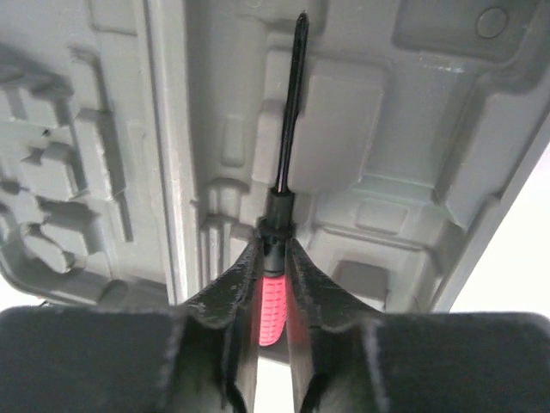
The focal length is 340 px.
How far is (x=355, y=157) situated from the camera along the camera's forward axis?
0.413ft

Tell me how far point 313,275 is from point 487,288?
0.376 feet

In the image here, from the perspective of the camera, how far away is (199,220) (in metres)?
0.15

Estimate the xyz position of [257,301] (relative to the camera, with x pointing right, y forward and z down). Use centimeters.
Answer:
(-0.6, 10.7, 3.0)

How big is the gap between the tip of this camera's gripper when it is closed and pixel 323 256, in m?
0.03

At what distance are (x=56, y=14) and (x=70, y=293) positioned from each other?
16.1cm

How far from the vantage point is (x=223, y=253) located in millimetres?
163

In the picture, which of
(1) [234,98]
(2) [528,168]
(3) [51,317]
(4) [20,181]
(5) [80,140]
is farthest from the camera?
(4) [20,181]

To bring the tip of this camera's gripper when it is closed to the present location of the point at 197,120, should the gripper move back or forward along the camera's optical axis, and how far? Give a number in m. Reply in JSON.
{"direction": "back", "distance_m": 0.020}

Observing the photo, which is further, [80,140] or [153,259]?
[153,259]

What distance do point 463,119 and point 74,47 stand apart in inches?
5.86

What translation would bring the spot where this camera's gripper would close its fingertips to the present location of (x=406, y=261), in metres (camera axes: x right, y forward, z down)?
(0.061, 0.002, 0.008)

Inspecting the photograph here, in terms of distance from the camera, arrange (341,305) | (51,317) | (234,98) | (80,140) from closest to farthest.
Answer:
(51,317) → (341,305) → (234,98) → (80,140)

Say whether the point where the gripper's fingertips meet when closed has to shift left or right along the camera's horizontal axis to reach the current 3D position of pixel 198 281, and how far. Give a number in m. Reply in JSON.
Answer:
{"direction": "left", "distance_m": 0.038}

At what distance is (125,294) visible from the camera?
0.21 meters

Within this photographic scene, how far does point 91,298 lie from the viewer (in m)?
0.21

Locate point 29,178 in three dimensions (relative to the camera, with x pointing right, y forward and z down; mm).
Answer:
(-124, 166, -14)

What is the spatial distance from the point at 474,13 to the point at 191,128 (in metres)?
0.10

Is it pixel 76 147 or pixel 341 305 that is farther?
pixel 76 147

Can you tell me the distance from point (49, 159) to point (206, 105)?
8.5 centimetres

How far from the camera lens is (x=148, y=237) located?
187 millimetres

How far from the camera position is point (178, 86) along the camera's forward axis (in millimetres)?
119

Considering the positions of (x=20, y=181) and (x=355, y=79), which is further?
(x=20, y=181)

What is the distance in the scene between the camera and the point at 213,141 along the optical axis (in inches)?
5.42

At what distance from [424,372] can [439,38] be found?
10.1 centimetres

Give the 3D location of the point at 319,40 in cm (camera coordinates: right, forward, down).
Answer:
(1.4, 11.0, -5.4)

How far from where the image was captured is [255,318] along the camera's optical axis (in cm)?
9.9
